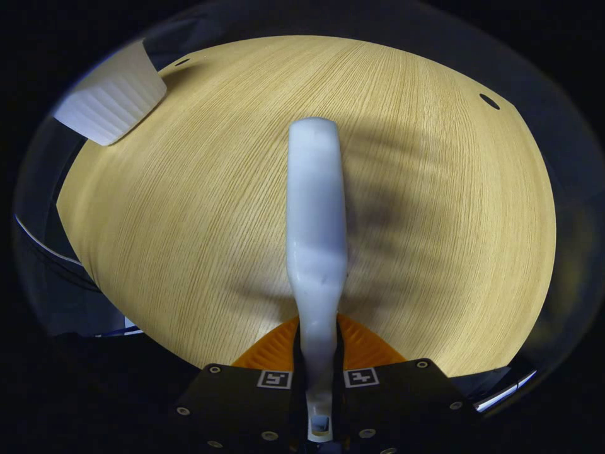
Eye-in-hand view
**Question:** What depth does the camera see the worktop @ 441,252 at? Tell me briefly.
**Answer:** Depth: 13.7 centimeters.

**Question:** Where along the depth axis is point 387,375, counting from the camera? Tell me briefly.
**Answer:** Somewhere near 5.4 centimeters.

**Question:** Find the depth of point 426,323. Tell me briefly.
**Answer:** It's about 12.8 centimeters away.

**Question:** Tell me if point 392,320 is beyond 30 centimeters from the camera.
**Answer:** No

**Question:** Hey, which is nearer the camera, point 314,352 or point 324,104? Tell me briefly.
**Answer:** Point 314,352 is closer to the camera.

**Question:** What's the depth to point 356,211? Tell me briefly.
**Answer:** 14.7 centimeters or so.

